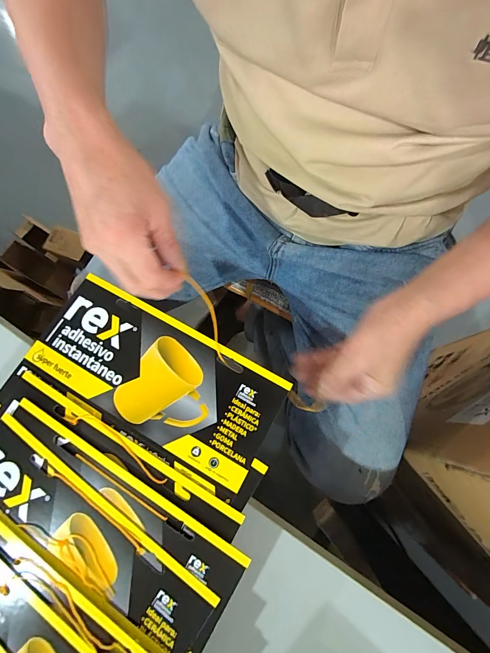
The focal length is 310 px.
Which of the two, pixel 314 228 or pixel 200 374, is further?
pixel 314 228

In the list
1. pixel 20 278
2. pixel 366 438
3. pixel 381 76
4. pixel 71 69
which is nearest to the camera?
pixel 381 76

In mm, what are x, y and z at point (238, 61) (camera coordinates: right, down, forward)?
(-5, -222, 263)

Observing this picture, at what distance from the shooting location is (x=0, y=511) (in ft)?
0.81

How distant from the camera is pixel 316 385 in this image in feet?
1.10

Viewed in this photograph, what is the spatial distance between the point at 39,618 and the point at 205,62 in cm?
163.7

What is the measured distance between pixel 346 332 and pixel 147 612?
1.055ft

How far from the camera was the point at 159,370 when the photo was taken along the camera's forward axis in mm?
280

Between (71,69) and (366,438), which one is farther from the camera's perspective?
(366,438)

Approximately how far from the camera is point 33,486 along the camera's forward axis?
0.822 feet

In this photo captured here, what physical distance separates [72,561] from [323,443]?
271 mm

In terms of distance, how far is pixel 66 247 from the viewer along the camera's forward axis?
3.130 ft

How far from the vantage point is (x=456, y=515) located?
0.34 metres

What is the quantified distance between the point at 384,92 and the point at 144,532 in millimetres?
360

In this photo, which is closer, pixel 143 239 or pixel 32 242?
pixel 143 239

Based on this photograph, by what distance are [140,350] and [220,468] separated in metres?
0.12

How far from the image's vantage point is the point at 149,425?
0.27 metres

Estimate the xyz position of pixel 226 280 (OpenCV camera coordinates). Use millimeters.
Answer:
(-28, -71, 480)

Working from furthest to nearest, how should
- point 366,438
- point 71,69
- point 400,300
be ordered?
point 366,438 → point 400,300 → point 71,69

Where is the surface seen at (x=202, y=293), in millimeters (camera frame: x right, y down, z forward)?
(-39, -29, 284)

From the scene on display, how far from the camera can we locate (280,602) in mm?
265

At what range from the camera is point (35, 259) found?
111.7cm

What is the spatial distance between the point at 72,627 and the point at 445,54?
437 millimetres
